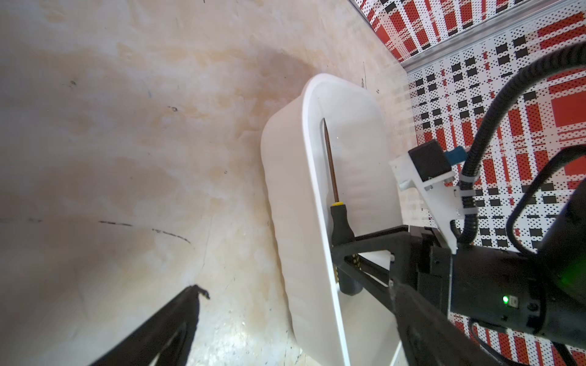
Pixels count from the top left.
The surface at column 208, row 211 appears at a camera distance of 15.5 centimeters.
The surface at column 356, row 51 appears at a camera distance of 40.2 centimeters.
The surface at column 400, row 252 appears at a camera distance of 18.3 centimeters.
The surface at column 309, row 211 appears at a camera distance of 14.4 centimeters.
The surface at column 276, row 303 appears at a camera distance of 18.7 centimeters.
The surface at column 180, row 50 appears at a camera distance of 15.9 centimeters.
